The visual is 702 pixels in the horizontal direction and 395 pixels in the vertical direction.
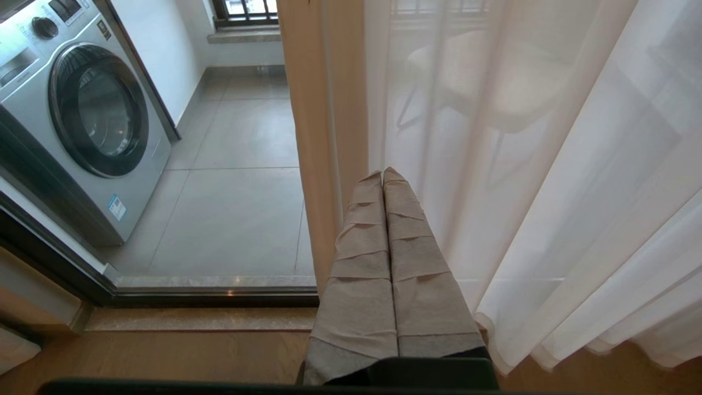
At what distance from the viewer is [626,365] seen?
111.4cm

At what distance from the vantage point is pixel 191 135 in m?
1.868

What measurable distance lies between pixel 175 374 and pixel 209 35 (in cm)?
174.9

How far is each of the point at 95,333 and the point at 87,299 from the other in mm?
121

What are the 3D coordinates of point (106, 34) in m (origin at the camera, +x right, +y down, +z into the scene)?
(-0.926, -0.622, 1.302)

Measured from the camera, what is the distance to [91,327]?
1237mm

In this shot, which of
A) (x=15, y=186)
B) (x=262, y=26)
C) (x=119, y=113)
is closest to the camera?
(x=15, y=186)

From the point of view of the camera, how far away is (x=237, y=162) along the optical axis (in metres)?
1.737

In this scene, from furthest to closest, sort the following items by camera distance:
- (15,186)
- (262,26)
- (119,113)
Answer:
1. (262,26)
2. (119,113)
3. (15,186)

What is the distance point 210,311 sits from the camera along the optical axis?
1263mm

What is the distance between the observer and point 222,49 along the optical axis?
206.5 cm

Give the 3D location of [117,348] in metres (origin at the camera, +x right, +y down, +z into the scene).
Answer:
(-0.808, 0.492, 1.194)

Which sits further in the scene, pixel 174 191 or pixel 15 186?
pixel 174 191

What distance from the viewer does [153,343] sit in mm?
1200

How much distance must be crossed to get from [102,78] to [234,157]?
24.47 inches

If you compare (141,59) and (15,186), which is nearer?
(15,186)

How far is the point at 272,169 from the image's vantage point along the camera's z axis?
66.77 inches

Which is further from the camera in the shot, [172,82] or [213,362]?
[172,82]

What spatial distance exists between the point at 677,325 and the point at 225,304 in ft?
4.803

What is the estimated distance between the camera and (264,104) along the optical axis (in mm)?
2007

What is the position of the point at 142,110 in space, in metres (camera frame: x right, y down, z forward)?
(-0.900, -0.387, 1.483)

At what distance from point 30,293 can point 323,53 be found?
4.067 ft

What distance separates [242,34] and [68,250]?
1.444 m
